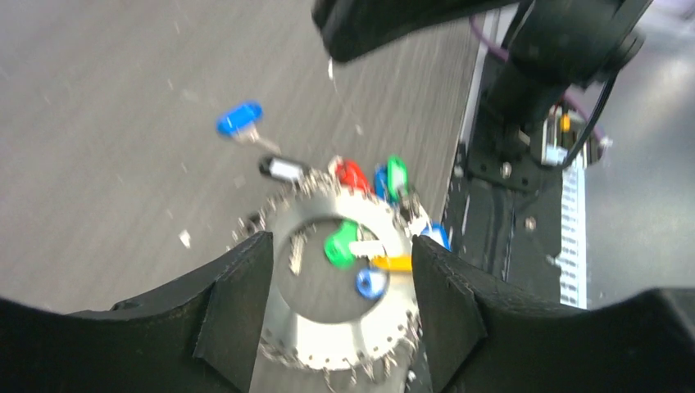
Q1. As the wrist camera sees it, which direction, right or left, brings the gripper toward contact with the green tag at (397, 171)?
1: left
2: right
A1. 2

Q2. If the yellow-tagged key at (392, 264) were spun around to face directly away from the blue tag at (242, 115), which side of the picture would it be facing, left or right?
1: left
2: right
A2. 2

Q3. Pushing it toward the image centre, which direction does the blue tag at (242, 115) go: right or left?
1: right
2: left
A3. 1

